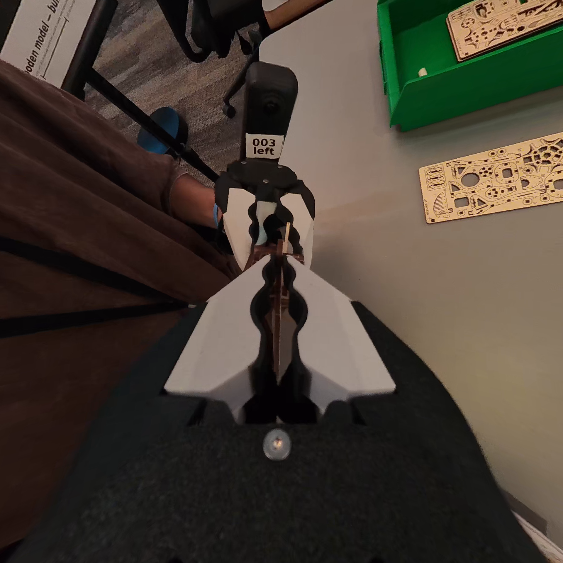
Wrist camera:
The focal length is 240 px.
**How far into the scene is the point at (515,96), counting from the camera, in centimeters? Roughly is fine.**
The camera is 32 cm from the point at (515,96).

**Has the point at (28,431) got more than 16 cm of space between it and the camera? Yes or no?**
yes

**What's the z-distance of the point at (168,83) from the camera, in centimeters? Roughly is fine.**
Approximately 169 cm.

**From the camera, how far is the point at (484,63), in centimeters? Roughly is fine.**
Approximately 27 cm.

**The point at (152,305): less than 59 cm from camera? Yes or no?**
yes

